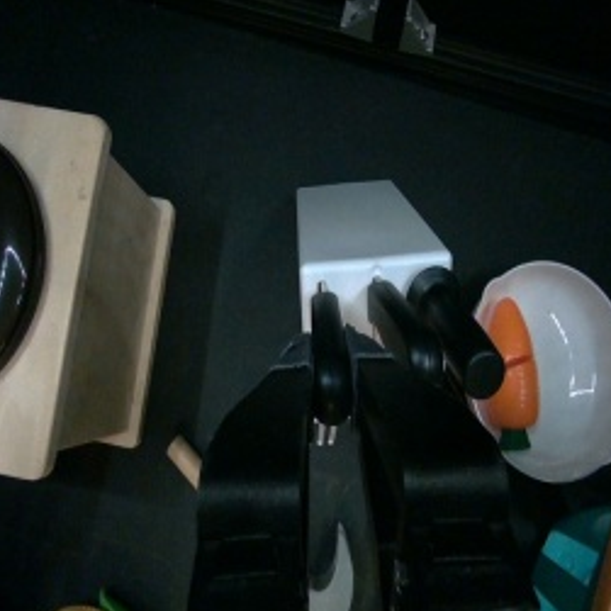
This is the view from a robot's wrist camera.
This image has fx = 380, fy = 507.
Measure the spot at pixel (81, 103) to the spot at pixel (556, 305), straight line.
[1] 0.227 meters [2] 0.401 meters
2

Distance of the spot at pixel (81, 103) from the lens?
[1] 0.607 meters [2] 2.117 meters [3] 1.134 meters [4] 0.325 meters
4

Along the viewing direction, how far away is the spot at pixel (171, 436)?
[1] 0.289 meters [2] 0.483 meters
1

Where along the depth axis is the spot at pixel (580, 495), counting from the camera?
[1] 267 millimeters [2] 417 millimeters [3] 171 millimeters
1

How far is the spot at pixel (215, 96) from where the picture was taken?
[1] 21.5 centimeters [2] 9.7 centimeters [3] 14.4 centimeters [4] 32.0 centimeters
4

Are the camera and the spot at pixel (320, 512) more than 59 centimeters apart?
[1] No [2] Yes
1

